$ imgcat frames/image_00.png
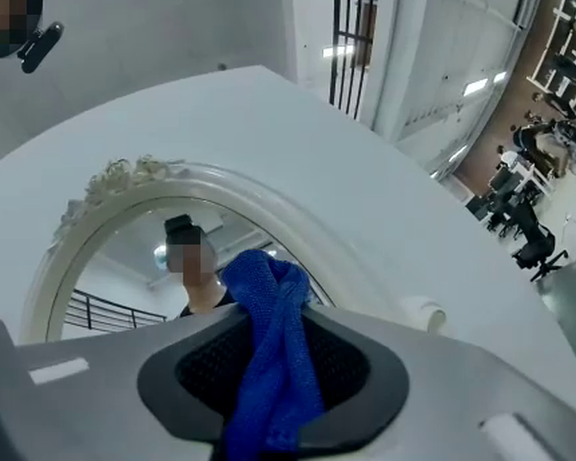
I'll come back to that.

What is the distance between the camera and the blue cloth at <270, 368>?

About 8.7 cm.

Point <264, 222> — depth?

About 25.3 cm.

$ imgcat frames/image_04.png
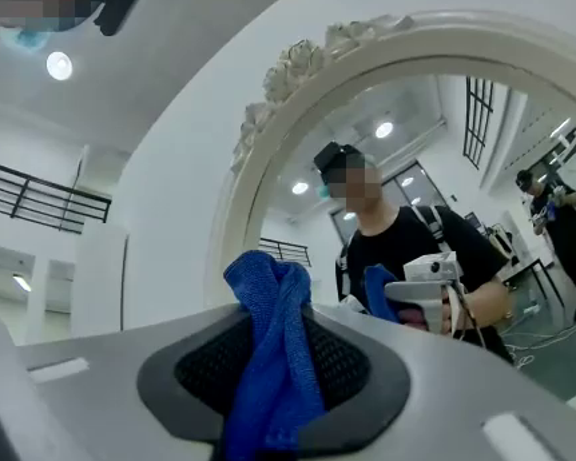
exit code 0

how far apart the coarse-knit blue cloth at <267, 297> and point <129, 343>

About 6.5 cm.

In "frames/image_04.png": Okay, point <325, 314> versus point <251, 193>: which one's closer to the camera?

Point <325, 314>.

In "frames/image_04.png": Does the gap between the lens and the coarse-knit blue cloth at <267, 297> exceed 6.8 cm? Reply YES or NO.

YES.

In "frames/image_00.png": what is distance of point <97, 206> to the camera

About 26.5 cm.

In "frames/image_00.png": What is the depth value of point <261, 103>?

About 44.8 cm.

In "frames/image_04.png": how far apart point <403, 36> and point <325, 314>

About 27.6 cm.

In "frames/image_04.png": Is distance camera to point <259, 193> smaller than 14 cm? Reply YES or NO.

NO.

